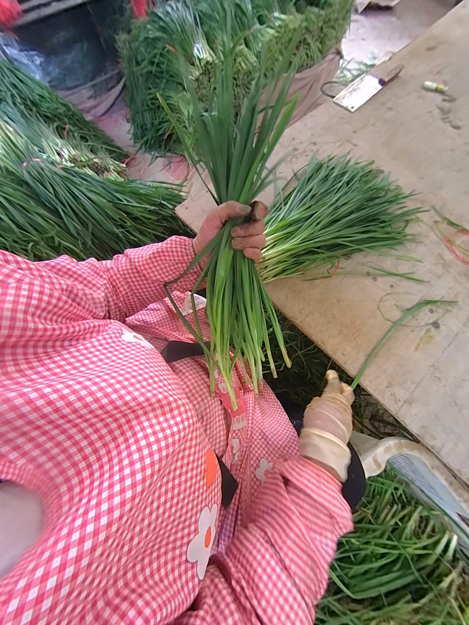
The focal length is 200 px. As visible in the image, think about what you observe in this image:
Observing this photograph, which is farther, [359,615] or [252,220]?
[359,615]

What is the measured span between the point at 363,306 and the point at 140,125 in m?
1.45

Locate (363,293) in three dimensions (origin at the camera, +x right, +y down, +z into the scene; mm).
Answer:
(303, -44, 466)

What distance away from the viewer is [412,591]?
385mm

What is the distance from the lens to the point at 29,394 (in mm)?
129

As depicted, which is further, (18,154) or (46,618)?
(18,154)

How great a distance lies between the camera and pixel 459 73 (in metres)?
0.69

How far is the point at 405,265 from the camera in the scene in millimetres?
483

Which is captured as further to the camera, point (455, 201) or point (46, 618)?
point (455, 201)

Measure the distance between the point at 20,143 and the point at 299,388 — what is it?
1064 mm

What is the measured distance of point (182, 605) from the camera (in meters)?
0.15

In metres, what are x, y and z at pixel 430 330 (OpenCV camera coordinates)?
(0.428, 0.039, 0.435)

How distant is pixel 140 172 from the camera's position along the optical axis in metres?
1.11

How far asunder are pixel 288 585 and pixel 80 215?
2.682 feet

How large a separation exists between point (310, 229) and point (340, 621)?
771mm

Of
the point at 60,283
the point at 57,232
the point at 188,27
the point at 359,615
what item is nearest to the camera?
the point at 60,283

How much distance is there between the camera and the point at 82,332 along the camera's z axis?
197 mm

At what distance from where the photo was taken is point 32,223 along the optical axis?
51.5cm

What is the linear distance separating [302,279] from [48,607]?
1.668ft

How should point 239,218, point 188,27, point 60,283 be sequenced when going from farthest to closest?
point 188,27 → point 239,218 → point 60,283

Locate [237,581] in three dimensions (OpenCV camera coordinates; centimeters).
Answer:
(0.3, 27.4, 20.3)

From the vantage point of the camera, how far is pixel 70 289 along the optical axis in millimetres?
214

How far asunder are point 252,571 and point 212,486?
0.306 feet
